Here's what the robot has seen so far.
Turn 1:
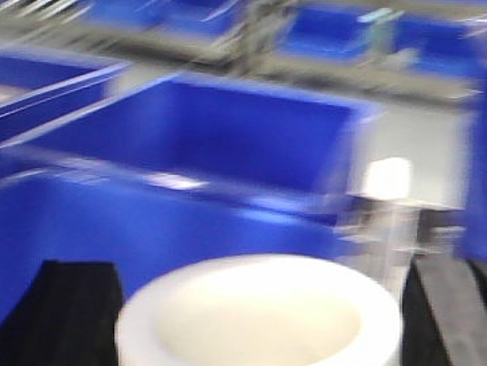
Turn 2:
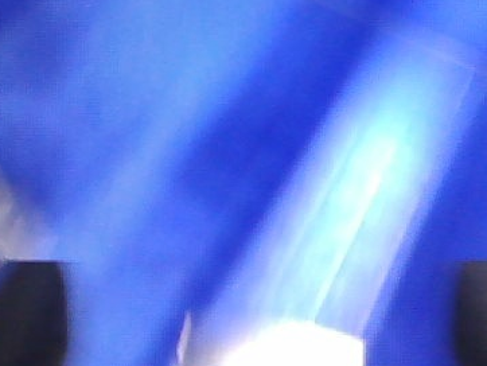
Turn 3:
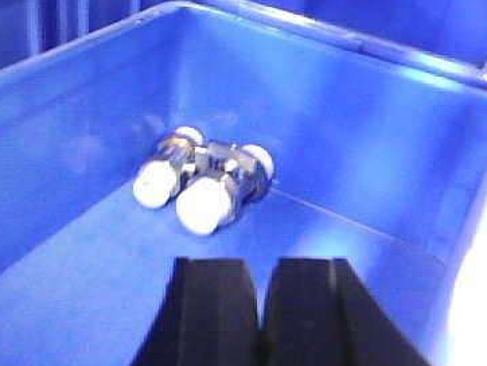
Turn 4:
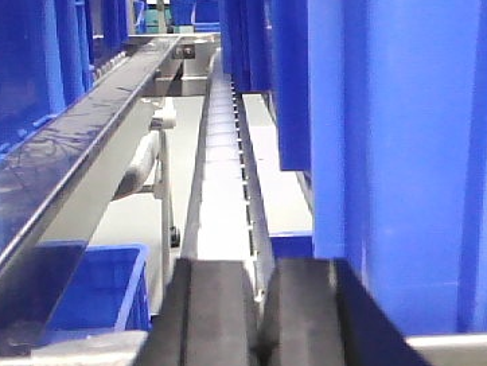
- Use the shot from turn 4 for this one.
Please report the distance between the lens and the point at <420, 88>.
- Approximately 6.7 in
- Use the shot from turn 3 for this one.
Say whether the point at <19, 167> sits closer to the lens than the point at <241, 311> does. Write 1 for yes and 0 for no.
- 0
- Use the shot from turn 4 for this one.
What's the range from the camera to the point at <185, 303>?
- Approximately 3.7 in
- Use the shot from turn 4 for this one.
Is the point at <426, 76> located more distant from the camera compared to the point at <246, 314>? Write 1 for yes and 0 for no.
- 1
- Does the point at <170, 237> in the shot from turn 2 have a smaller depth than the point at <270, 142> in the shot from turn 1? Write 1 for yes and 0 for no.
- 1
